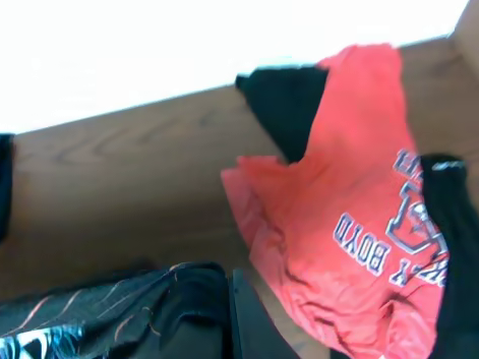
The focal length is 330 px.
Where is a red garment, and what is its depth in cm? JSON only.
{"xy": [343, 236], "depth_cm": 51.6}
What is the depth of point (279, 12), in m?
0.598
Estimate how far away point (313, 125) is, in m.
0.618
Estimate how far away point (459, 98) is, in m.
0.621
